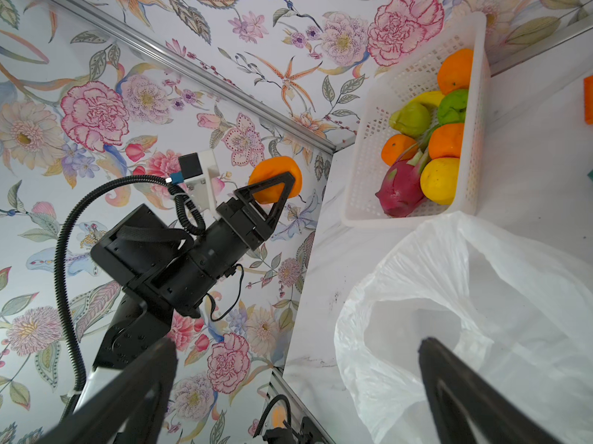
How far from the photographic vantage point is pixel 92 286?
2.011 ft

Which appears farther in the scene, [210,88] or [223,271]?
[210,88]

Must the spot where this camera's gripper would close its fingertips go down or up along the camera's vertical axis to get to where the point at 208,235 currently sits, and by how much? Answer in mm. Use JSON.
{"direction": "up", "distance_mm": 32}

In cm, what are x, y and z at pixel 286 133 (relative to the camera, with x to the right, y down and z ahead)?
(-3.7, -29.8, 87.4)

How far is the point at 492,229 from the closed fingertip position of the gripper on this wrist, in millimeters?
174

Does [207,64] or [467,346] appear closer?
[467,346]

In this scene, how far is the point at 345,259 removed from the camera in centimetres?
66.8

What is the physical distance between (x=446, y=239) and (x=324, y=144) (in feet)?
2.511

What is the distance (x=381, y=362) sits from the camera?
0.233 metres

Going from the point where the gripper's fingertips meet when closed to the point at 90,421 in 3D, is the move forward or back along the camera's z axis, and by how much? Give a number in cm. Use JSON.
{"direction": "back", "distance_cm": 3.6}

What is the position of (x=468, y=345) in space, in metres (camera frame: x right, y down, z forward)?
(0.154, 0.103, 0.231)

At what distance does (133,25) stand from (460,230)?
0.865 m

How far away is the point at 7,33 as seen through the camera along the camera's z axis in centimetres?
54.4

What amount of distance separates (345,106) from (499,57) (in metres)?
0.352

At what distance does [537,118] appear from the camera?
1.227ft

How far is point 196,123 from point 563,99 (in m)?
0.791

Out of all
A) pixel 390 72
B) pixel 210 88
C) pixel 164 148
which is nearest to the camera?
pixel 390 72

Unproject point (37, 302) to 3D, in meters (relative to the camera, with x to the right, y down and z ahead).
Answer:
(-0.588, 0.171, 0.566)

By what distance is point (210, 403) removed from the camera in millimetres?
737

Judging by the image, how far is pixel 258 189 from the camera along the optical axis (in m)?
0.314

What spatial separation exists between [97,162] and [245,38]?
1.557ft

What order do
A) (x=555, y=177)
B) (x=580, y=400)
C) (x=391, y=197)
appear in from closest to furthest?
(x=580, y=400) < (x=555, y=177) < (x=391, y=197)

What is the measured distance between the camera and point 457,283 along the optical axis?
21.9 centimetres

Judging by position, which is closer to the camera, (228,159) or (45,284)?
(45,284)

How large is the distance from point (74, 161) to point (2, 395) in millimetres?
497

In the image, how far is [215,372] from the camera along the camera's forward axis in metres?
0.746

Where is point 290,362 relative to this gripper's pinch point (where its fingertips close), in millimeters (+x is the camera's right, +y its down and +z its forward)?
(-18, 338, 654)
